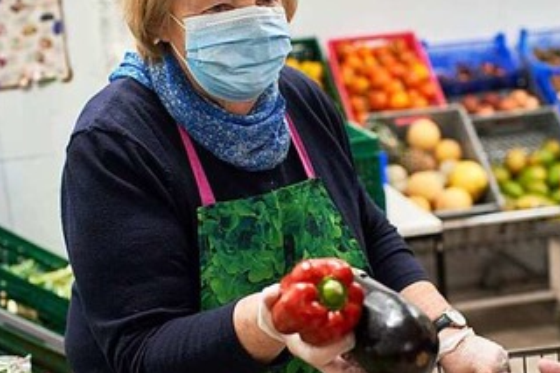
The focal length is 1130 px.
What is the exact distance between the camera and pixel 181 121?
1.87 metres

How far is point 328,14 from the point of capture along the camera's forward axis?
20.2ft

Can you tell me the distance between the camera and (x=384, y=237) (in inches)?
85.4

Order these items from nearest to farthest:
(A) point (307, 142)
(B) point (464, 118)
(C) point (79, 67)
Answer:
(A) point (307, 142), (C) point (79, 67), (B) point (464, 118)

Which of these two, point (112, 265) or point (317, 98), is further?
point (317, 98)

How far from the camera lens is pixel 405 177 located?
17.9ft

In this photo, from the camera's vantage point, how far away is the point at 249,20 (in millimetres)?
1884

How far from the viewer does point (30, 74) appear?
4.65 metres

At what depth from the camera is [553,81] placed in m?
5.83

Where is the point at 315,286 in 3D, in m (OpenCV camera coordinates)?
(0.05, 0.13, 1.48)

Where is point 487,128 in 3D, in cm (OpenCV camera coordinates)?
(106, -29, 578)

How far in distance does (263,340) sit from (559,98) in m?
4.40

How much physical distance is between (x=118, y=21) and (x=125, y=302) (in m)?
3.06

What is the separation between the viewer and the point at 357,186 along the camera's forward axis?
7.04ft

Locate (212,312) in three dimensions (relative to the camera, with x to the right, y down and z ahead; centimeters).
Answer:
(-10, 19, 168)

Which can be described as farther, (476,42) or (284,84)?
(476,42)

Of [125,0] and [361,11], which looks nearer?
[125,0]

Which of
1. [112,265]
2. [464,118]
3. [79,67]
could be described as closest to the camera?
[112,265]

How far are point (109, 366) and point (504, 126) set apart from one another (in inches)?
165

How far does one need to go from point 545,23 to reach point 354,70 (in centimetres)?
126

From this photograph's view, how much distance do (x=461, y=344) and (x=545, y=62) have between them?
176 inches

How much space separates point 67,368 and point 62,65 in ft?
5.66

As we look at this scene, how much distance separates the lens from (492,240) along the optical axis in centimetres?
529
